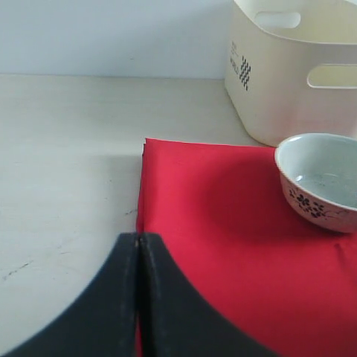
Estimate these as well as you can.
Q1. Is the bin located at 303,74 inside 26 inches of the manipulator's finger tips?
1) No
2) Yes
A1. 2

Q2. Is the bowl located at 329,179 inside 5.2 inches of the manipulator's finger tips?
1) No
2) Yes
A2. 1

